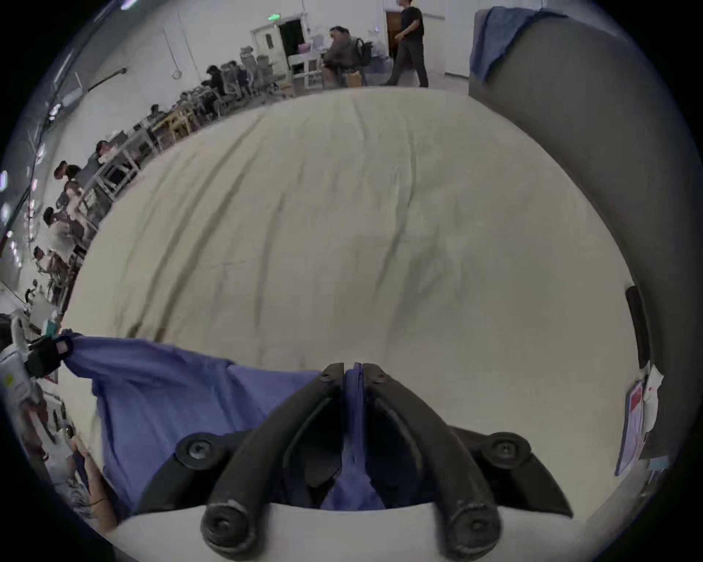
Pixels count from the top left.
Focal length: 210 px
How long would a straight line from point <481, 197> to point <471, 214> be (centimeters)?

5.2 centimeters.

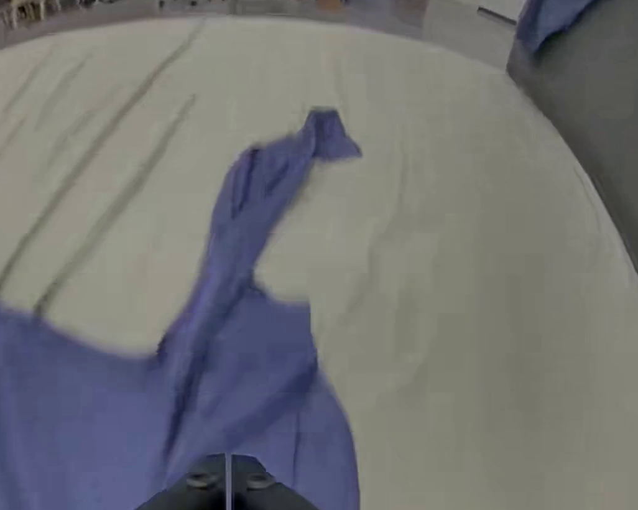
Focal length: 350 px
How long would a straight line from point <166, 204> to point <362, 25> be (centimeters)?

321.9 centimeters.

